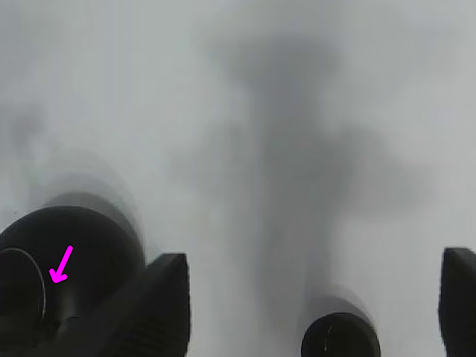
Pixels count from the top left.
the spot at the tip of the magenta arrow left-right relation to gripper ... left
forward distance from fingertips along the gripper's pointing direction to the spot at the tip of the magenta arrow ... 21.2 cm
